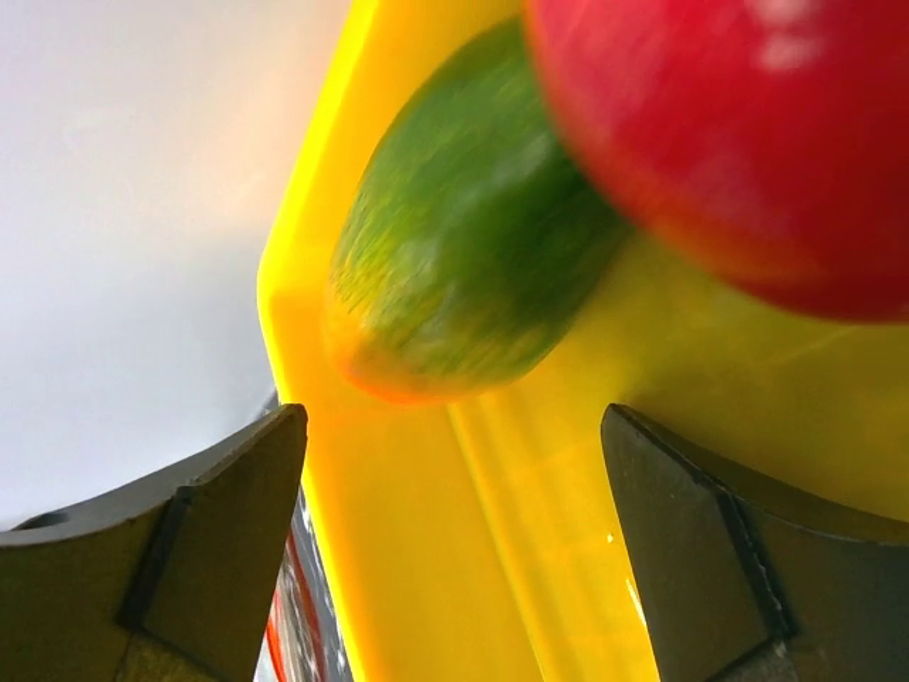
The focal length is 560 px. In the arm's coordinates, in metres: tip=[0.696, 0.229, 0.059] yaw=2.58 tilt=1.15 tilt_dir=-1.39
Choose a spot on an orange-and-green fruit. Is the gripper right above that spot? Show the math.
Orange-and-green fruit: pixel (477, 242)
Where the gripper would land: (553, 402)
Gap right in the picture ≈ 0.033 m (measured parallel to the ground, though from here the point appears left of the landing spot)
Gap up in the picture ≈ 0.045 m
Picture right, in the arm's axes = (cos(yaw), sin(yaw)) = (cos(2.58), sin(2.58)) = (-0.846, 0.533)
Picture up, in the arm's axes = (-sin(yaw), cos(yaw)) = (-0.533, -0.846)
Move = gap right × picture right + gap up × picture up = 0.033 × (-0.846, 0.533) + 0.045 × (-0.533, -0.846) = (-0.052, -0.020) m
Target = tip + move = (0.696, 0.229) + (-0.052, -0.020) = (0.644, 0.209) m
Length of the move = √((-0.052)² + (-0.020)²) = 0.056 m
Lined up (within 0.02 m)? 0.056 ≥ 0.02, so no
